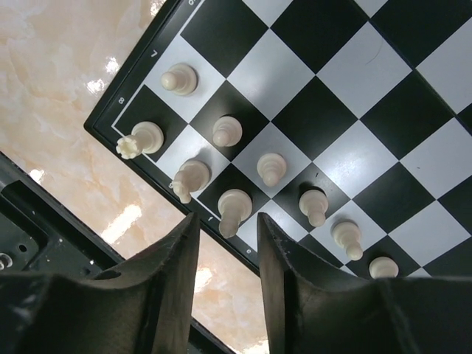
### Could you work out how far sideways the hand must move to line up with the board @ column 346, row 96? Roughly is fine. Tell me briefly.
Best guess: 6cm to the right.

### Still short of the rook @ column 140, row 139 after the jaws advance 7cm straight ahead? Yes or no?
no

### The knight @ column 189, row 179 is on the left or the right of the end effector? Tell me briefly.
Left, as far as I can tell.

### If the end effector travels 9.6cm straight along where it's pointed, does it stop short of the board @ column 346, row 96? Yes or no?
no

